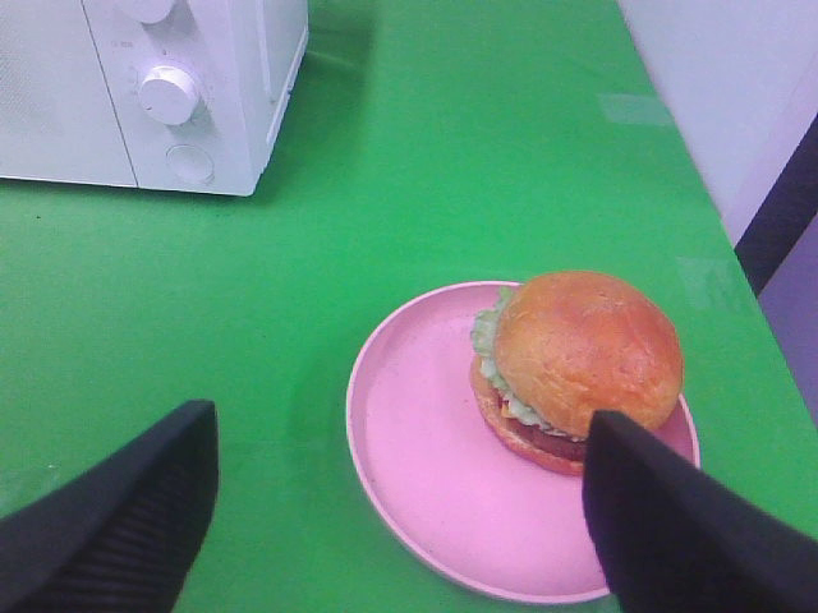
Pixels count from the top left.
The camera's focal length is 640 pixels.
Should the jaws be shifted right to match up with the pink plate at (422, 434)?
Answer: Yes
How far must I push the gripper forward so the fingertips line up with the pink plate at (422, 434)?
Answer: I'd say 9.0 inches.
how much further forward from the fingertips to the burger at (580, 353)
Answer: I'd say 7.4 inches.
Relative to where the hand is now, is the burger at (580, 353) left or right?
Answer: The burger at (580, 353)? right.
